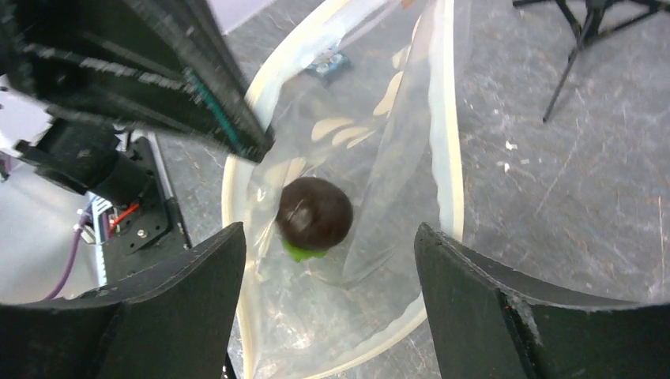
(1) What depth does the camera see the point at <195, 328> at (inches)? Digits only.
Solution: 3.7
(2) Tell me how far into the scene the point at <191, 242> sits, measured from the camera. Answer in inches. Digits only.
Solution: 16.5
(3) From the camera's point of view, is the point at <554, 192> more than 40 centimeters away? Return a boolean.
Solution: False
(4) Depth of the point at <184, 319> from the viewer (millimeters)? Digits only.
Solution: 87
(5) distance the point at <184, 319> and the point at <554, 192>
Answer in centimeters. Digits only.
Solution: 32.7
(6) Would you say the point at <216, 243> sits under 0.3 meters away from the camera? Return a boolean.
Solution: True
